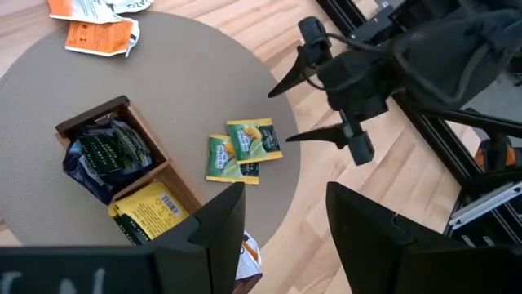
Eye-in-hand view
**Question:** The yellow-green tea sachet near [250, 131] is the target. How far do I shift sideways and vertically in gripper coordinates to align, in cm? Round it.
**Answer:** left by 3 cm, down by 5 cm

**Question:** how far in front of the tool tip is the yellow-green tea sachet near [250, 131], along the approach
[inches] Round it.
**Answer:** about 11 in

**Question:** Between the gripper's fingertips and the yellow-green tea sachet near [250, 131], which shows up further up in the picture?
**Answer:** the yellow-green tea sachet near [250, 131]

